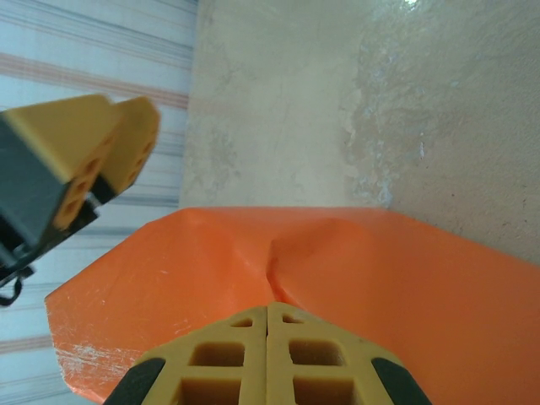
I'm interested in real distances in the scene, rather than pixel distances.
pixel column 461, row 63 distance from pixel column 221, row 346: 0.228 m
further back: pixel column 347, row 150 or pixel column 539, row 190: Pixel column 347, row 150
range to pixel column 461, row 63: 0.212 m
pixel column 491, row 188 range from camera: 0.193 m
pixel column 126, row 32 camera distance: 0.658 m
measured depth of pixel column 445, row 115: 0.219 m
